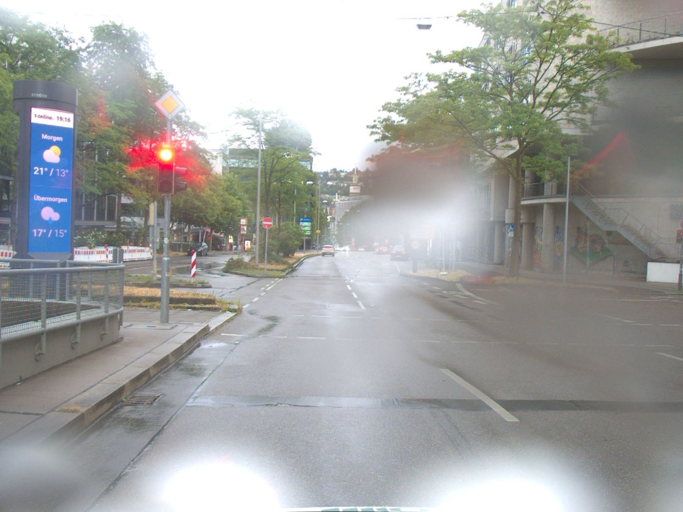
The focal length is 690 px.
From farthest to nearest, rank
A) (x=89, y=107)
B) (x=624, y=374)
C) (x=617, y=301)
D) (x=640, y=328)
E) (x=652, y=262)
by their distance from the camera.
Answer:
(x=89, y=107)
(x=652, y=262)
(x=617, y=301)
(x=640, y=328)
(x=624, y=374)

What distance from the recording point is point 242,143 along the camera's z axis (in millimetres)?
49172

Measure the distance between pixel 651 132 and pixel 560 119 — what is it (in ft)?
31.6

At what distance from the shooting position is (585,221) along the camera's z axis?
44.6 metres

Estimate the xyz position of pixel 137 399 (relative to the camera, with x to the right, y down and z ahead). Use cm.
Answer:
(-212, 142, 717)

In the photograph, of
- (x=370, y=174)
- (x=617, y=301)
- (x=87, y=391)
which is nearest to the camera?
(x=87, y=391)

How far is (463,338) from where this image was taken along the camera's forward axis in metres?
12.7

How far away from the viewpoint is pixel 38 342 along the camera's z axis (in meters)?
7.38

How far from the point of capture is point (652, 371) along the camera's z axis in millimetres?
9410

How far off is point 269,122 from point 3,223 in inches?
829

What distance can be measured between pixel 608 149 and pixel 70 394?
49.2m

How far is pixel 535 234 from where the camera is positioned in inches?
2066

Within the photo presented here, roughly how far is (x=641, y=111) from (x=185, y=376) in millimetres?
40415

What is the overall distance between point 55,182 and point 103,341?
28.1 ft

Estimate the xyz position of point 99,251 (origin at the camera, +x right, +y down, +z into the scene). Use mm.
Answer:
(-17776, -303, 50584)

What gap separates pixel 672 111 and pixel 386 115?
56.8ft

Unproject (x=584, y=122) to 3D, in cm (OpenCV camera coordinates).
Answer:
(1276, -666, 3614)

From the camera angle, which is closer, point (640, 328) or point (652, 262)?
point (640, 328)

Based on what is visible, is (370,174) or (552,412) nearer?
(552,412)

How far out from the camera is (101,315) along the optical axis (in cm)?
915

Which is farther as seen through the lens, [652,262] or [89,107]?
[89,107]

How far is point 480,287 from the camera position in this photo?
104ft

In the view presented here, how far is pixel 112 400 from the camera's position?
6.56 metres
